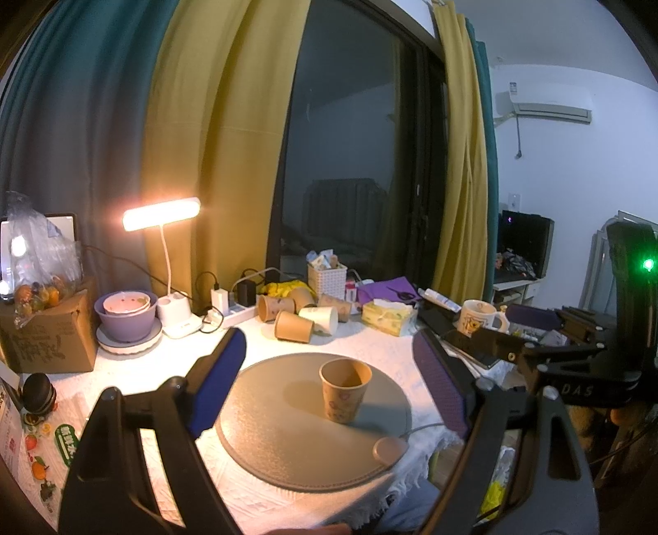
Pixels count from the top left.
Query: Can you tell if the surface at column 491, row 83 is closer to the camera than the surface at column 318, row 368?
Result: no
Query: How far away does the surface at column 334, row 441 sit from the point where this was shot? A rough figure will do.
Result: 30 cm
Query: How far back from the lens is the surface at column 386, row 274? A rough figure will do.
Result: 132 cm
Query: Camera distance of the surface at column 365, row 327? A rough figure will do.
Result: 66 cm
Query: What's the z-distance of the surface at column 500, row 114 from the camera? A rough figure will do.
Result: 176 cm
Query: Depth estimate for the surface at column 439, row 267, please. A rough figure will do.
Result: 127 cm
